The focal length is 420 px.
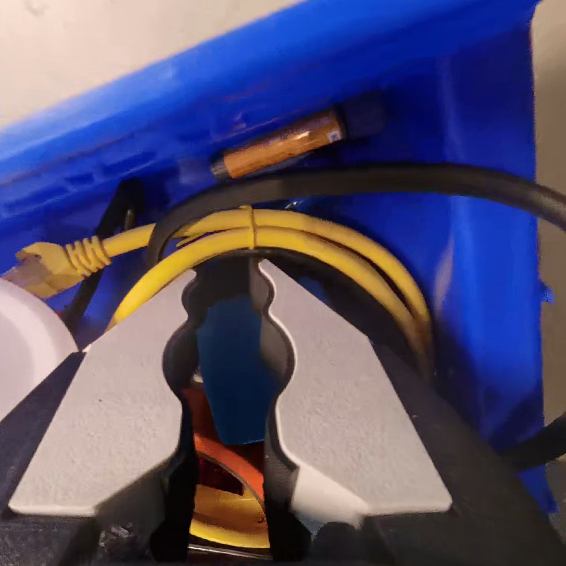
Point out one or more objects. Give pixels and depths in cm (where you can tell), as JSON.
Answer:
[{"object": "battery", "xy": [293, 141], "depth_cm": 11.6}, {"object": "blue bin", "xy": [271, 72], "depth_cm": 6.2}, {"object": "yellow cable", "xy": [296, 238]}]

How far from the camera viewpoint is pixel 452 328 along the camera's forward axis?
0.127 m

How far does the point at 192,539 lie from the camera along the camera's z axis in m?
0.148

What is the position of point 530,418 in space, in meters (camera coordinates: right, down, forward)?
(0.064, 0.037, 0.119)

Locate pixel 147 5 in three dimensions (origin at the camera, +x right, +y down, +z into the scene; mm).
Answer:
(-42, -83, 129)

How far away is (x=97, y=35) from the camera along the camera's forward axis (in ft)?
0.435

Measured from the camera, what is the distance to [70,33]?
0.133 metres

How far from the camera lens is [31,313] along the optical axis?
0.098 meters

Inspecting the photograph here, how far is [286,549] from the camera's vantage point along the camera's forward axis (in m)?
0.128

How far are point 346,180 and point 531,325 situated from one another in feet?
0.188

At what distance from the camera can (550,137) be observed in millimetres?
137

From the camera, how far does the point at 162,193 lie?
146mm
